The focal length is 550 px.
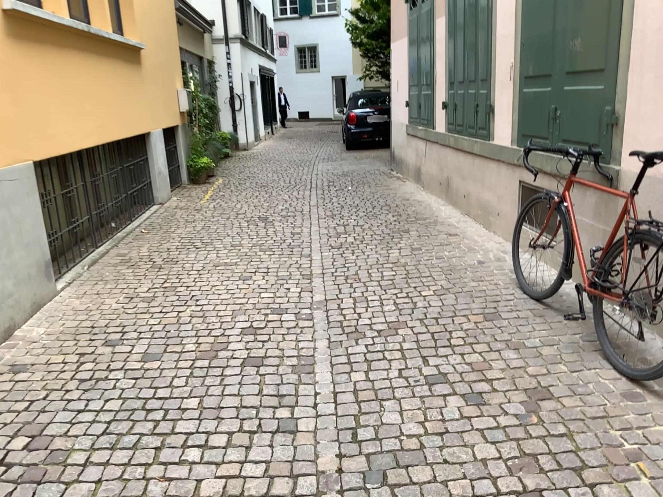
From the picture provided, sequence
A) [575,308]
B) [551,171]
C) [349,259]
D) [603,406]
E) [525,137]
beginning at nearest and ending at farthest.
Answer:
[603,406] < [575,308] < [551,171] < [525,137] < [349,259]

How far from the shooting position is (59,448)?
2379mm

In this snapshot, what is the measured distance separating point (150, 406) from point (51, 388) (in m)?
0.59

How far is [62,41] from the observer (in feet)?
14.5

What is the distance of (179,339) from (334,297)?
1.18 metres

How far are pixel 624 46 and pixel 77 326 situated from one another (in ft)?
12.4

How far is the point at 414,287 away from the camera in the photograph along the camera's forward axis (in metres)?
4.18

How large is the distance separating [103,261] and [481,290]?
3300 mm

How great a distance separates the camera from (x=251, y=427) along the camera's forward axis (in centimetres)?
252

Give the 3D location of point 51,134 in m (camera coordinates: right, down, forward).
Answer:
(-2.12, -0.88, 4.26)

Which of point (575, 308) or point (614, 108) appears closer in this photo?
point (614, 108)

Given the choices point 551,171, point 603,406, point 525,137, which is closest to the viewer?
point 603,406

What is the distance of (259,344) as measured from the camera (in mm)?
3369

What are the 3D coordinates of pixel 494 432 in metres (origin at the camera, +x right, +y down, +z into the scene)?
(0.73, 0.80, 2.39)

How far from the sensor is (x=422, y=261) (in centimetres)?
478

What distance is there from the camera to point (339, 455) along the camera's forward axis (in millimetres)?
2320

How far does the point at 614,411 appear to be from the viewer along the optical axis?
2463 millimetres

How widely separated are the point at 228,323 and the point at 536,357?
1927mm

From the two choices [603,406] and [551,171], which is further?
[551,171]

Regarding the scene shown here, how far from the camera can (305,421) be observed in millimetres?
2576

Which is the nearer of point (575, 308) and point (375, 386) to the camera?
point (375, 386)

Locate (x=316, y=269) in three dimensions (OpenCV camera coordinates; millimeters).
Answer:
(-85, 176, 4727)

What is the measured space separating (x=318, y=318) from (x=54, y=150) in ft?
8.12
